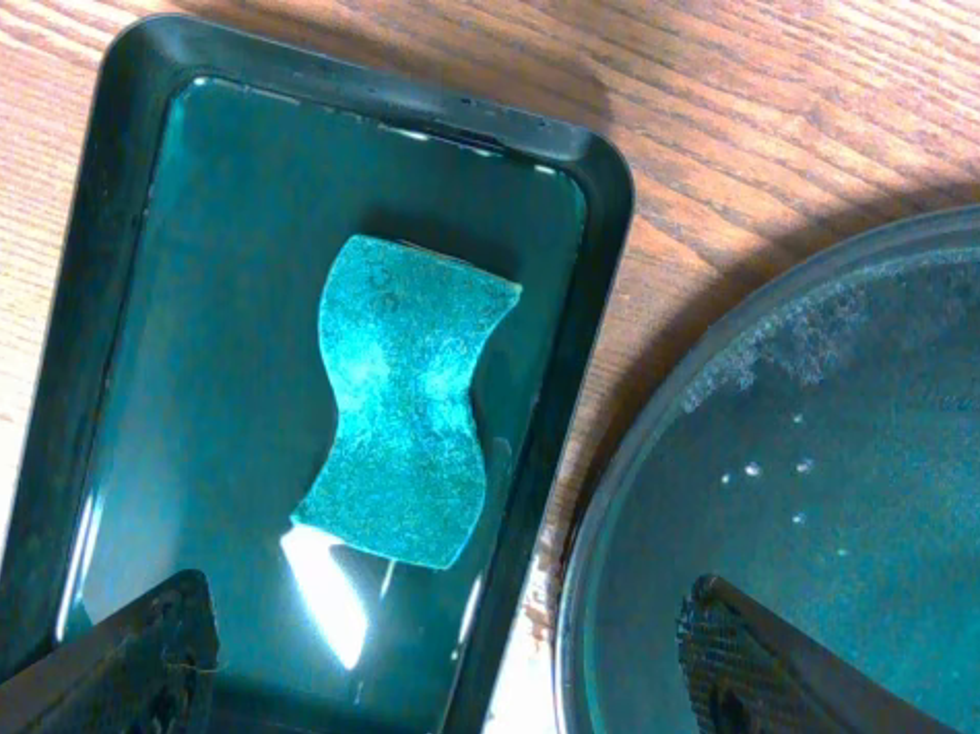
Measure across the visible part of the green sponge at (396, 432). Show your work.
True span ≈ 12.3 cm
Endpoints: (375, 555), (428, 250)
Apparent span = sqrt((428 - 375)^2 + (555 - 250)^2) = 310 px
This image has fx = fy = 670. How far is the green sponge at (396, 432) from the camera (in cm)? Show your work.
Distance = focal length * true span / apparent span = 670 * 12.3 / 310 = 26.6 cm
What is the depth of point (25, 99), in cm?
26.7
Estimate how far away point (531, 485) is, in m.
0.27
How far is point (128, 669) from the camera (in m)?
0.07
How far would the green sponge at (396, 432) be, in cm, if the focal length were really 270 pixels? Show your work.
Distance = focal length * true span / apparent span = 270 * 12.3 / 310 = 10.7 cm
